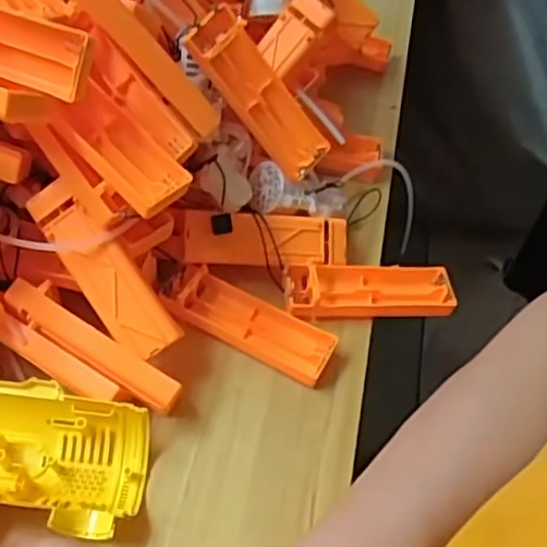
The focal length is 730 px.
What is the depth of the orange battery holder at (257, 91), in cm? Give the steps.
Endpoints: (205, 16), (310, 169)
True span ≈ 11.4 cm
Span in pixels = sqrt((310 - 205)^2 + (169 - 16)^2) = 186 px
Depth = focal length * true span / span in pixels = 730 * 11.4 / 186 = 44.7 cm
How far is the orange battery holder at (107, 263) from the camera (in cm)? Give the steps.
Endpoints: (45, 187), (160, 351)
True span ≈ 11.0 cm
Span in pixels = sqrt((160 - 45)^2 + (351 - 187)^2) = 200 px
Depth = focal length * true span / span in pixels = 730 * 11.0 / 200 = 40.1 cm
